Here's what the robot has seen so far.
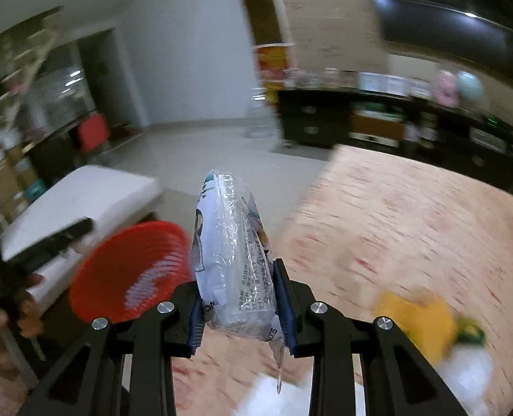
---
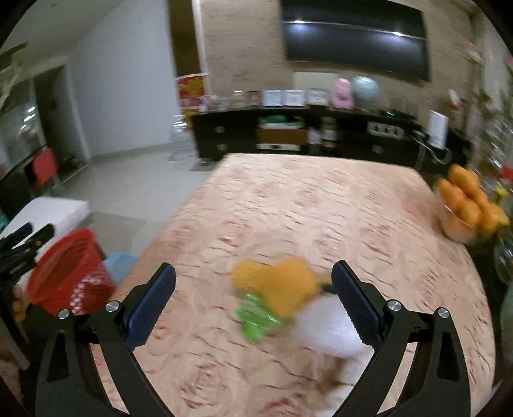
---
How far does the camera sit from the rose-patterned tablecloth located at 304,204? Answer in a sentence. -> The rose-patterned tablecloth located at 304,204 has a depth from the camera of 40 centimetres.
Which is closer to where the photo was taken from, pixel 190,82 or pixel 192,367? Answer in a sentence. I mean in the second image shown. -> Between pixel 190,82 and pixel 192,367, the one closer to the camera is pixel 192,367.
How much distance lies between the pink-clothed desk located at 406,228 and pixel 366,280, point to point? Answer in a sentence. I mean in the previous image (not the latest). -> The 3D distance between the pink-clothed desk located at 406,228 and pixel 366,280 comes to 14 centimetres.
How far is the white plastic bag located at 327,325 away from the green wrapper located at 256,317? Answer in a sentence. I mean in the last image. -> The straight-line distance between the white plastic bag located at 327,325 and the green wrapper located at 256,317 is 9 centimetres.
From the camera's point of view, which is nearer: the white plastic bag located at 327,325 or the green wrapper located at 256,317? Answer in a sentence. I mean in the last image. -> Checking the white plastic bag located at 327,325 against the green wrapper located at 256,317, the one with less depth is the white plastic bag.
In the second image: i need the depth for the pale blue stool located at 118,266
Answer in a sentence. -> The pale blue stool located at 118,266 lies at roughly 43 centimetres from the camera.
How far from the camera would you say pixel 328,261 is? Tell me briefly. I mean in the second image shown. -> The range from the camera to pixel 328,261 is 28 centimetres.
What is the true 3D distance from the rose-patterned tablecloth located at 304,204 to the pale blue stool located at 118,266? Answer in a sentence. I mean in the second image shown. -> The straight-line distance between the rose-patterned tablecloth located at 304,204 and the pale blue stool located at 118,266 is 50 centimetres.
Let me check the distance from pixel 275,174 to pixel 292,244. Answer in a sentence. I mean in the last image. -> In the real scene, pixel 275,174 and pixel 292,244 are separated by 25 centimetres, point to point.
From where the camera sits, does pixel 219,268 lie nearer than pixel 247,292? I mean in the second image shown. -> No.
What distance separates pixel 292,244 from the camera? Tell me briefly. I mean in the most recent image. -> The z-distance from the camera to pixel 292,244 is 32 centimetres.
